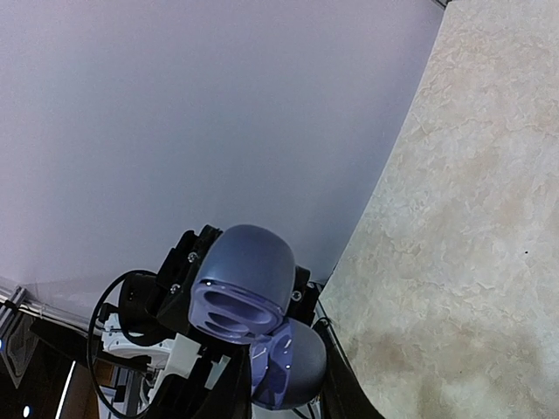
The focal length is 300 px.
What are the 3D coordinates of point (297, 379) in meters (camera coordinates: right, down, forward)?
(0.004, 0.045, 0.070)

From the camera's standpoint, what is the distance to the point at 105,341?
363mm

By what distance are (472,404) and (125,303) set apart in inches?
15.02

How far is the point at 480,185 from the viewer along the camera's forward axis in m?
0.332

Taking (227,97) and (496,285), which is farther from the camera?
(227,97)

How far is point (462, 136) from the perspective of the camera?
1.240ft

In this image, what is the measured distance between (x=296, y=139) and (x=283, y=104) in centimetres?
7.1

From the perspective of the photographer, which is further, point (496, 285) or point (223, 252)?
point (496, 285)

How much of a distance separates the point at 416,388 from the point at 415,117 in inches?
17.68

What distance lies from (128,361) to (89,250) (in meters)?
0.281

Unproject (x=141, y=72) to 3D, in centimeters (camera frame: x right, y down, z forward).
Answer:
(-24.2, -23.6, 44.5)

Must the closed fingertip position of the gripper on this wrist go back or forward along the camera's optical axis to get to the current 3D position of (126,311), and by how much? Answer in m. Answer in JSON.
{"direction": "forward", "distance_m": 0.129}

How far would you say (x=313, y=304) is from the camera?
19.6cm

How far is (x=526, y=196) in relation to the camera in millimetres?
263

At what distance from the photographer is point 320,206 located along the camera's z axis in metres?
0.613

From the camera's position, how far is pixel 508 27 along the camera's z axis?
30.0 centimetres

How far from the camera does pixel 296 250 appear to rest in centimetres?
65.3

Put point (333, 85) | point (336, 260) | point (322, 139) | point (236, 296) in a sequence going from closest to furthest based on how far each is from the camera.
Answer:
point (236, 296)
point (333, 85)
point (322, 139)
point (336, 260)

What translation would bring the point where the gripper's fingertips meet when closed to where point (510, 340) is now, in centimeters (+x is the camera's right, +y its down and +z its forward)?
(24.6, 9.0, 13.9)

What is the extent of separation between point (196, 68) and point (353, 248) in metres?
0.449

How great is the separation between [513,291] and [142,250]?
640 mm

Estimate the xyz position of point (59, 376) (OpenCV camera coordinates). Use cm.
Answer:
(-320.0, 243.8, 300.3)

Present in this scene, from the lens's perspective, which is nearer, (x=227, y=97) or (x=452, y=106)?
(x=452, y=106)

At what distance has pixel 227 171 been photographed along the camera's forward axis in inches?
21.65

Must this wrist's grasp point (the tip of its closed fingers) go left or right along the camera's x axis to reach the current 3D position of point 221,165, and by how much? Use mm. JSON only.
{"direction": "left", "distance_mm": 111}

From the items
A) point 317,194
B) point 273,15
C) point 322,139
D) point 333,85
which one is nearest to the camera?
point 273,15

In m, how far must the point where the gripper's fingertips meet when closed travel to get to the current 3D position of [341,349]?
0.484
